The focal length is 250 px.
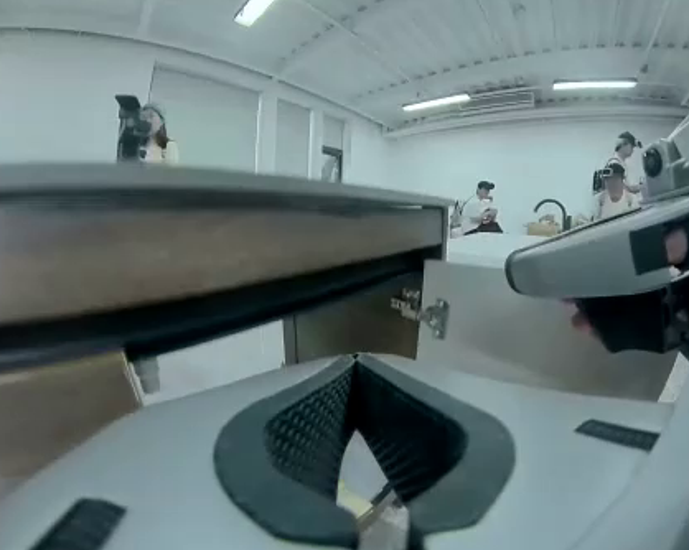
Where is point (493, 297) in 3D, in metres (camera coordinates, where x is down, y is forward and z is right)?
(0.035, 0.314, 0.204)

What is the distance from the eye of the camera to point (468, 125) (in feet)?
13.45

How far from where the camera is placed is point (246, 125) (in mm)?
3067

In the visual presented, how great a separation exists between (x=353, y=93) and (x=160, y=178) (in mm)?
4903

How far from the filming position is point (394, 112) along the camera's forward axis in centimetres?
449.6

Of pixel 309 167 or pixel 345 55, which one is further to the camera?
pixel 309 167

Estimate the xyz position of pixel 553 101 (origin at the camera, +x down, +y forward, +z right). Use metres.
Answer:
(-3.001, 2.990, 3.816)

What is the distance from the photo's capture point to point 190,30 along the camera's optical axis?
1.78 meters

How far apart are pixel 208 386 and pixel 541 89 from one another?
5.50 metres

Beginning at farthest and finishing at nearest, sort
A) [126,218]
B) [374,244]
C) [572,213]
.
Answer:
1. [572,213]
2. [374,244]
3. [126,218]

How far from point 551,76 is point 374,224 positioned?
15.195ft

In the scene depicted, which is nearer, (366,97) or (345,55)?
(345,55)

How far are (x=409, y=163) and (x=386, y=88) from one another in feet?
6.24

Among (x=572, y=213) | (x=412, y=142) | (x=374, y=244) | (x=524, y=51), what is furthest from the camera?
(x=412, y=142)

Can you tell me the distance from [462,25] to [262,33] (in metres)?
2.36

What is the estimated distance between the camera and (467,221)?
10.671ft

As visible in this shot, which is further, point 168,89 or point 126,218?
point 168,89

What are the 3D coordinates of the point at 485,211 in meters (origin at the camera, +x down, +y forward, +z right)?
(-0.844, 3.111, 1.975)

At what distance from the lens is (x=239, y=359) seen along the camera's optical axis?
4.014 feet

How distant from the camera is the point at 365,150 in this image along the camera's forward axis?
188.94 inches

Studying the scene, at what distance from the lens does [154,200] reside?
0.345 feet

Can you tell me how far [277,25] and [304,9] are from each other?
0.43 metres

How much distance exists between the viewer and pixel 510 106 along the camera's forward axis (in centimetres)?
305.5
